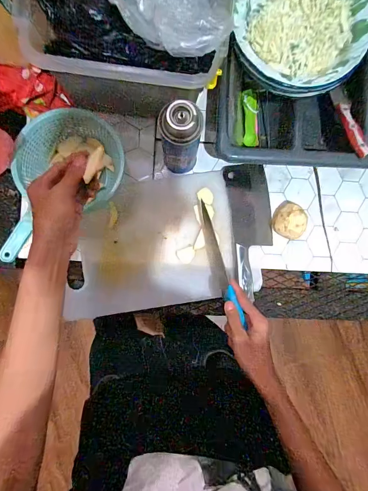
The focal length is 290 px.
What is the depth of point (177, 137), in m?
0.454
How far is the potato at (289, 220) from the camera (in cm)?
55.5
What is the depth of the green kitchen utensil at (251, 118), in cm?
55.0
